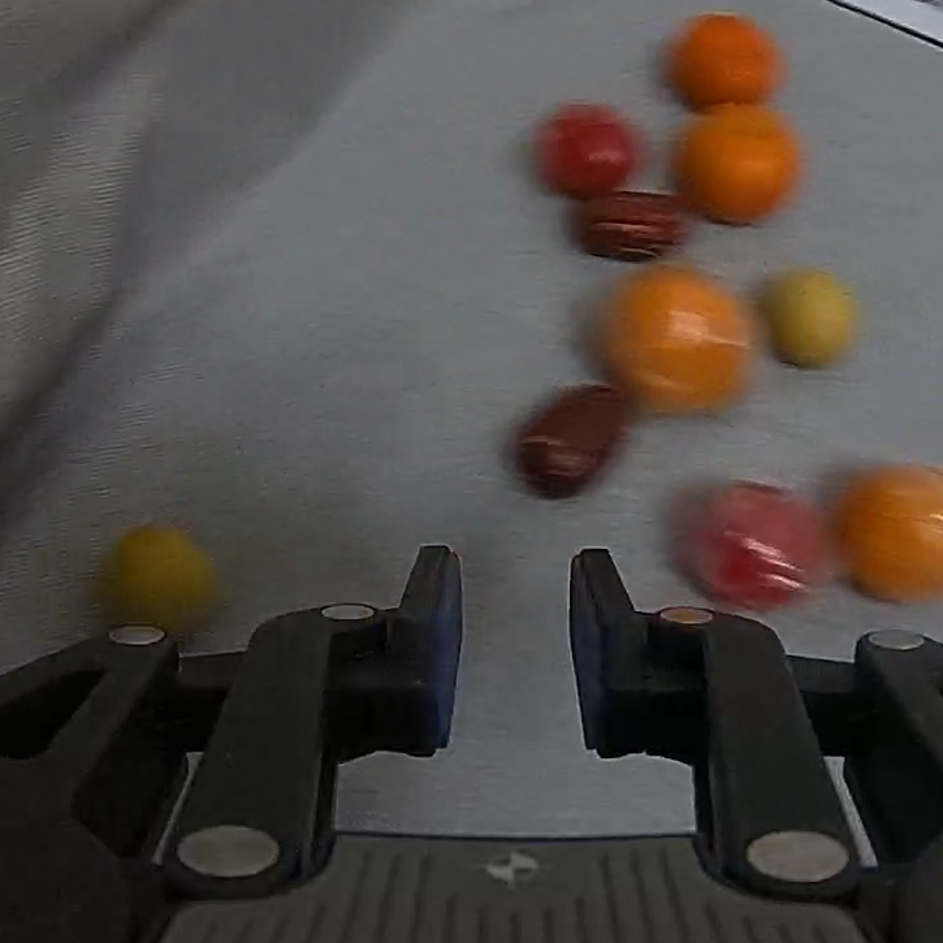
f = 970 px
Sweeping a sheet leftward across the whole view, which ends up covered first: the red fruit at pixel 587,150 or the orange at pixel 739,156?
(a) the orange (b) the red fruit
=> (a)
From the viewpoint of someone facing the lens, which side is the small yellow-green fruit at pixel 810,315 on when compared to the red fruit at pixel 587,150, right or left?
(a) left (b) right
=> (a)
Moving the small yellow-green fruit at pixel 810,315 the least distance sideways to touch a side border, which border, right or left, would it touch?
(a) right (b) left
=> (a)
